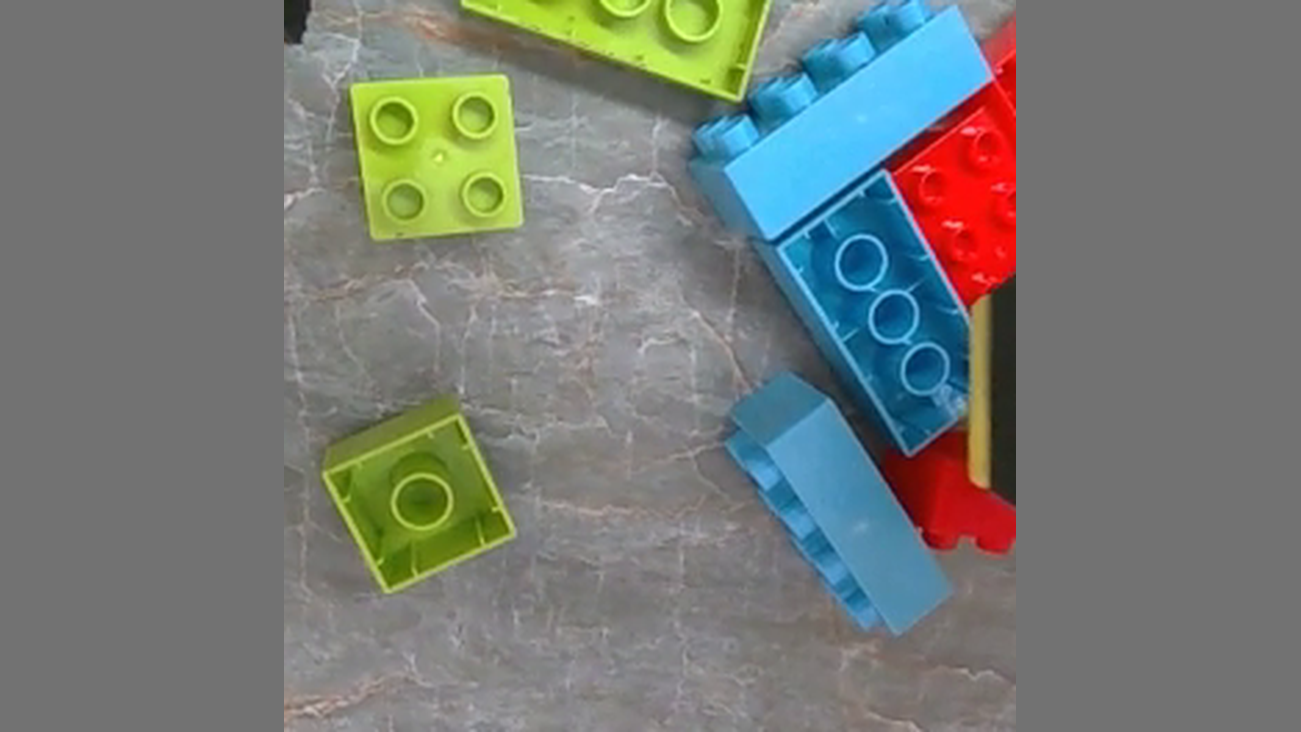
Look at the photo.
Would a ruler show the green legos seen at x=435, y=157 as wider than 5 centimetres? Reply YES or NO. NO
